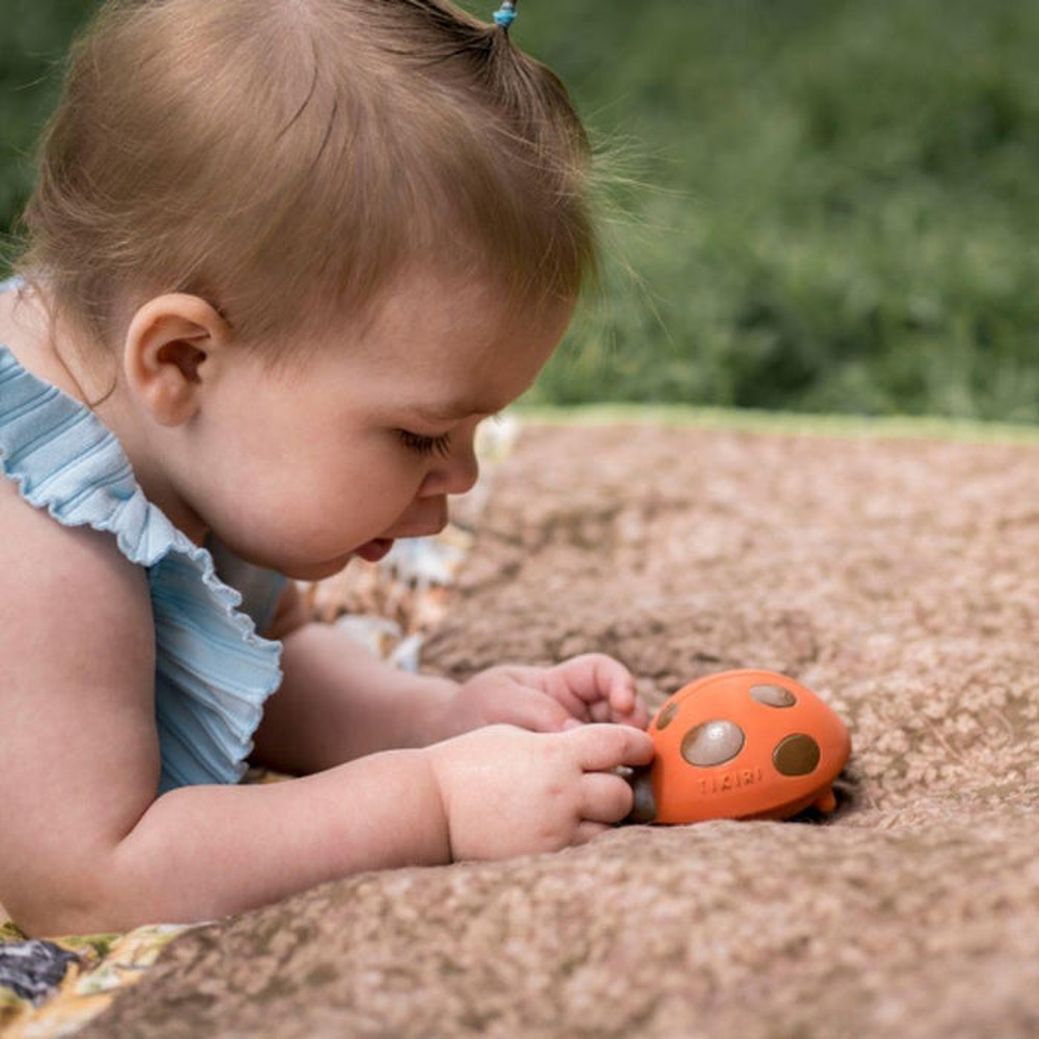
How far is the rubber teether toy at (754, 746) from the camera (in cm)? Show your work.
Edge pixels: (634, 773), (843, 772)
Real span ≈ 6.8 cm
Apparent span = √((843 - 634)² + (773 - 772)²) = 209 px
Focal length ≈ 2500 px
Distance from the camera = focal length × real span / apparent span = 2500 × 6.8 / 209 = 81.3 cm
